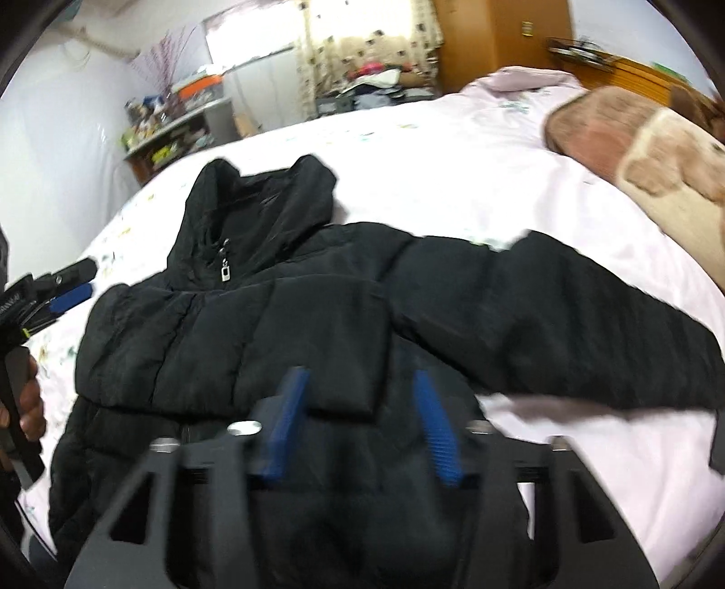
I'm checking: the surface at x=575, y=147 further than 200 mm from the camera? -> yes
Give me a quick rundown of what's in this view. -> A black puffer jacket is laid out on a bed with a pale pink cover, one sleeve folded across the front and the other stretched out to the right. Gripper jaws with blue pads are in the foreground, and a hand holding another black device shows at the left edge. Behind the bed there's a cluttered shelf, a patterned curtain and some wooden furniture.
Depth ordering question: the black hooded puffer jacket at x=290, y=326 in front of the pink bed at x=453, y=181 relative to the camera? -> yes
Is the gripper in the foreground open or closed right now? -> Open
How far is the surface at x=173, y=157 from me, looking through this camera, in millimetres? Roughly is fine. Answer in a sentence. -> The surface at x=173, y=157 sits about 1314 mm away.
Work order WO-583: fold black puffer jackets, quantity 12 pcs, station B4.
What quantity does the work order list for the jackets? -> The work order lists 12 pcs.
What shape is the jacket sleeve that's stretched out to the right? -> Long and tube-like
